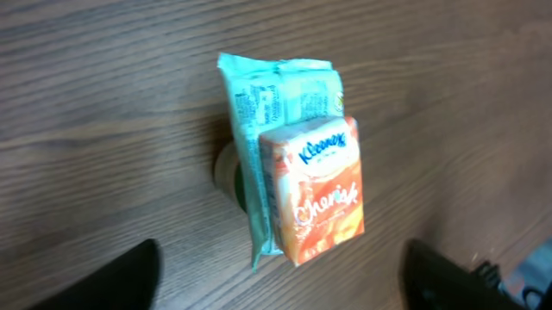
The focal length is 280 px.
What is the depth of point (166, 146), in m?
0.237
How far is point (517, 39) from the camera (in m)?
0.474
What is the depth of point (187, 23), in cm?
23.7
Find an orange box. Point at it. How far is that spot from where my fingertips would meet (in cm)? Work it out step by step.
Where the fingertips would meet: pixel (274, 254), depth ≈ 9.5 cm
Orange box: pixel (309, 149), depth ≈ 14.4 cm
Forward = object depth - fingertip depth = 14.4 - 9.5 = 4.9 cm
Right of the fingertips ≈ 1.7 cm
Down from the fingertips ≈ -3.7 cm
Straight-line distance = sqrt(forward^2 + right^2 + down^2) = sqrt(4.9^2 + 1.7^2 + (-3.7)^2) = 6.4 cm
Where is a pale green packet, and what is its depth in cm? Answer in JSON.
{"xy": [285, 91], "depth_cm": 15.9}
